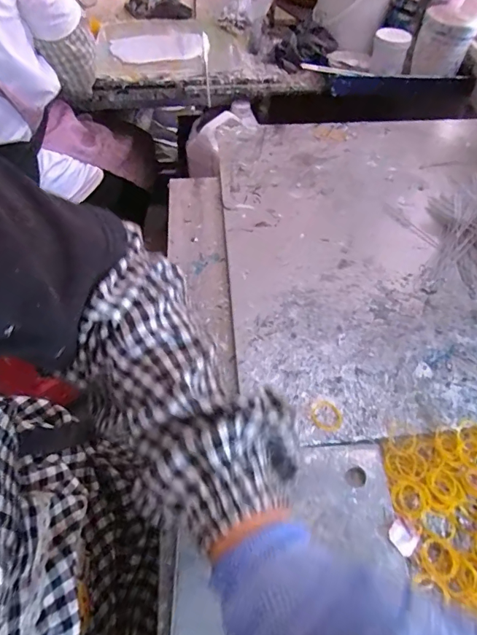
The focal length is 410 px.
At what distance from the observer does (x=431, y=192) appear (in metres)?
0.606

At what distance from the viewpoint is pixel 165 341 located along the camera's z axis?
274 millimetres

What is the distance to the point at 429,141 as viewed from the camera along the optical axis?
0.727 m

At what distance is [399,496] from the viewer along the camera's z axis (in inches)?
15.21

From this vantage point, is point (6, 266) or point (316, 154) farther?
point (316, 154)

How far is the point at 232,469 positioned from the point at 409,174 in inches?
24.16

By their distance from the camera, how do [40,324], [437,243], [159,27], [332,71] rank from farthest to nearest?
[159,27] → [332,71] → [437,243] → [40,324]

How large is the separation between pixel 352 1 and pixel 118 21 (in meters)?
0.689

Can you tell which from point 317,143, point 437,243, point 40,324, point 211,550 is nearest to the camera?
point 211,550

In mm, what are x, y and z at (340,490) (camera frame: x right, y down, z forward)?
(95, 157, 386)

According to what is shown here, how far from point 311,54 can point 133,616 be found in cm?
105.6

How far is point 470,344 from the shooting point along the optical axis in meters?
0.465

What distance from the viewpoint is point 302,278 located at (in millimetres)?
523

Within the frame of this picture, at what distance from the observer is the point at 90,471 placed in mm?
467

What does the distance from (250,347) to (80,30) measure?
62.2 cm

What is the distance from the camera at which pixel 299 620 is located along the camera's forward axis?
184 millimetres

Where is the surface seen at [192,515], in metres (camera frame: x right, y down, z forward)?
(-0.023, 0.103, 0.229)

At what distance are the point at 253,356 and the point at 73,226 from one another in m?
0.253

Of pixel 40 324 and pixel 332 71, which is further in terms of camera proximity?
pixel 332 71

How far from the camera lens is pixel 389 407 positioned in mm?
424

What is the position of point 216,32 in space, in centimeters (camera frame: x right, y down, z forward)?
(-5.9, -78.1, 105.0)

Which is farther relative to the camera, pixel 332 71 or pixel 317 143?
pixel 332 71

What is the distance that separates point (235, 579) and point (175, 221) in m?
0.491
